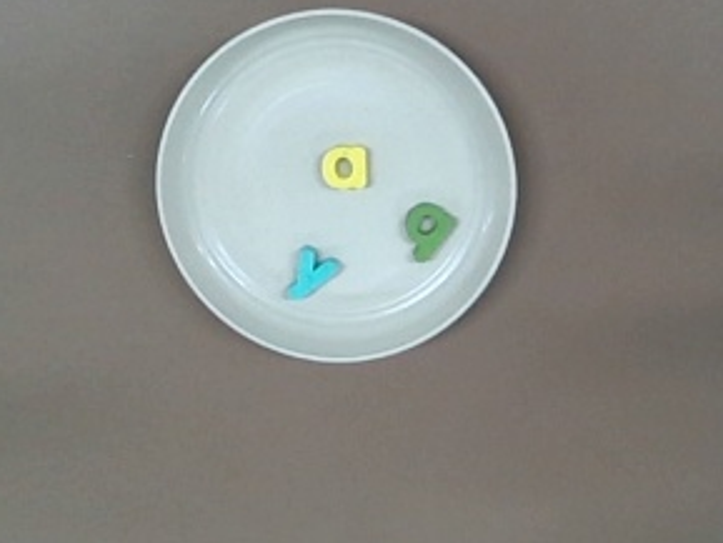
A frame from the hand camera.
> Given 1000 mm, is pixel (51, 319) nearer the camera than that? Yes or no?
Yes.
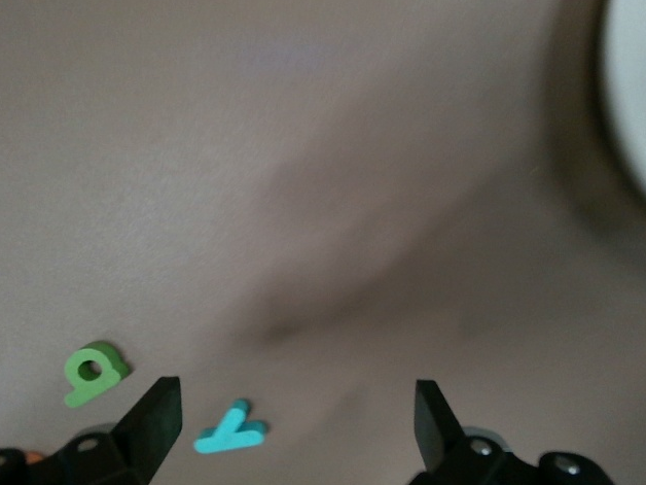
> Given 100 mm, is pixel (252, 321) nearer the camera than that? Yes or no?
No.
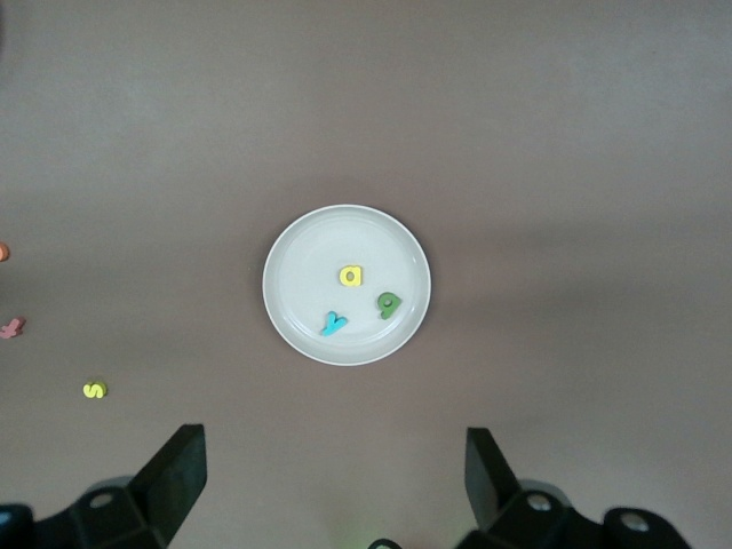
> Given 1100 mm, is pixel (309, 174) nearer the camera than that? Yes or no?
Yes.
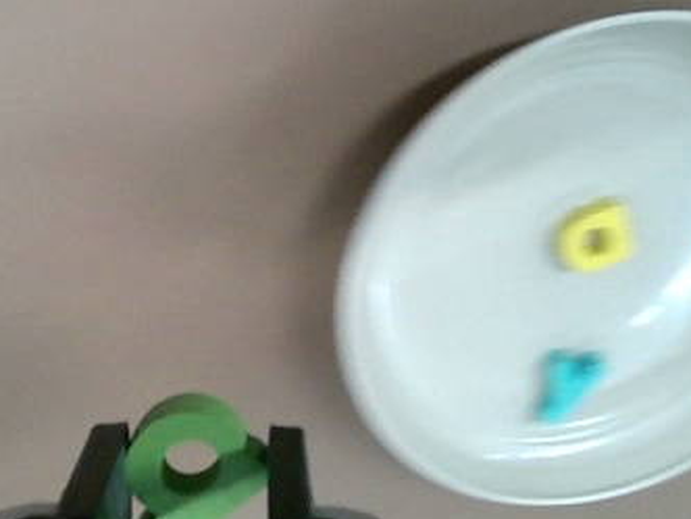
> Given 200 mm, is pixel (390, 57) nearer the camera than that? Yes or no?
No.
